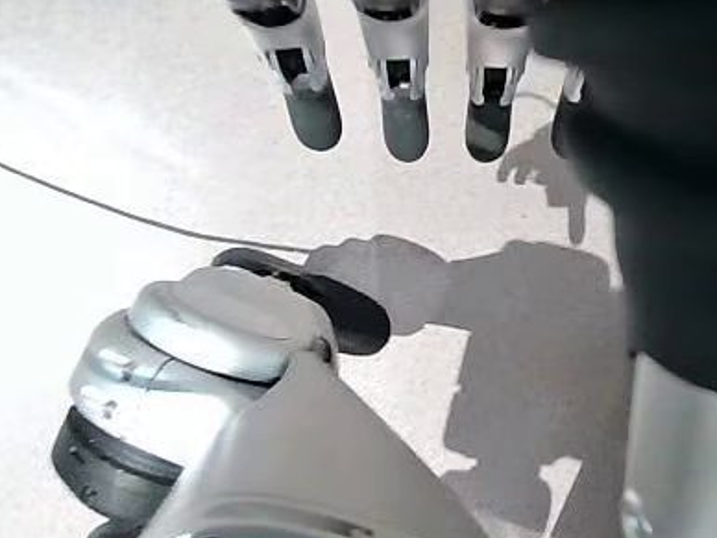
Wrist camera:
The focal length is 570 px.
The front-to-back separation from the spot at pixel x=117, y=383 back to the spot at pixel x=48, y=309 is 37 cm.
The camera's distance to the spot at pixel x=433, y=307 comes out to 67 cm.
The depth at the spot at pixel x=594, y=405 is 70 cm.
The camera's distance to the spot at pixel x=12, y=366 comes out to 61 cm.
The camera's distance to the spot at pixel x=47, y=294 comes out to 61 cm.
